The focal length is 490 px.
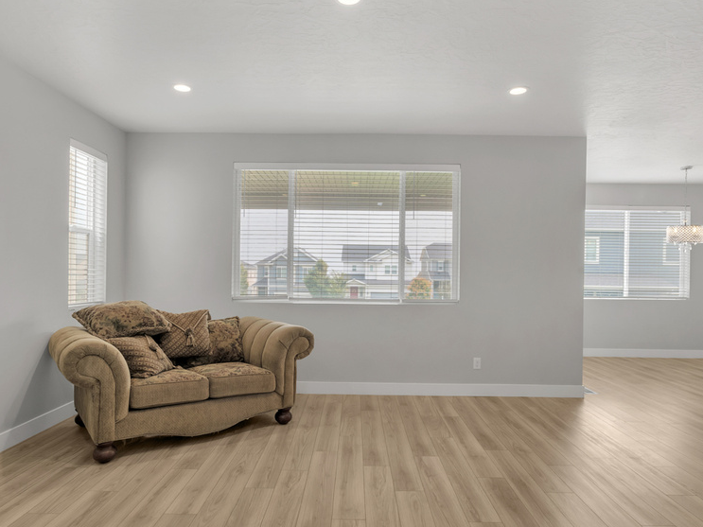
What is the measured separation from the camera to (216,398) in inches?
141

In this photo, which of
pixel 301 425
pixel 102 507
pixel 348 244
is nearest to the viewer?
pixel 102 507

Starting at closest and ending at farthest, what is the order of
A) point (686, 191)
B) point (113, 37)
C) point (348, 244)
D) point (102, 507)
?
point (102, 507), point (113, 37), point (348, 244), point (686, 191)

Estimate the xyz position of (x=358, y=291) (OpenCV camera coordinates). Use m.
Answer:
(0.06, 0.29, 5.05)

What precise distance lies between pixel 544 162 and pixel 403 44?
261 centimetres

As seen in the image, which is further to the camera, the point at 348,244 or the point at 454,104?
the point at 348,244

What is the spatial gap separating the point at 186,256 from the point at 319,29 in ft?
9.46

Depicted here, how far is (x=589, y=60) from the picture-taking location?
317 centimetres

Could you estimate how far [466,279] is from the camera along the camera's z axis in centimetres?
498

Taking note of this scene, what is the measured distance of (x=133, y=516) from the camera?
236 cm

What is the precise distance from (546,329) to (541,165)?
165 centimetres

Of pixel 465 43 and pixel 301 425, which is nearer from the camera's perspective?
pixel 465 43

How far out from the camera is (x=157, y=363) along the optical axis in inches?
140

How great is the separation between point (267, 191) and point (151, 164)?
3.90 feet

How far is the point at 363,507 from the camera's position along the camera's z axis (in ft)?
8.15

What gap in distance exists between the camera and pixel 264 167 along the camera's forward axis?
5.05 m

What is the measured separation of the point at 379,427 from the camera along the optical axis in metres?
3.84

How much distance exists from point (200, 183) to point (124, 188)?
76 cm

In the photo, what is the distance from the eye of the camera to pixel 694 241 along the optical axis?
623cm

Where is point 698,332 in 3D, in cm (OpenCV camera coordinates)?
(517, 104, 742)

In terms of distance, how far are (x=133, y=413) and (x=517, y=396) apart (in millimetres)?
3517

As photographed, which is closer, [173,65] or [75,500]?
[75,500]

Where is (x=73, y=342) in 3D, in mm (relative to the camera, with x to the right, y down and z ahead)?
(-1785, 505, 3139)
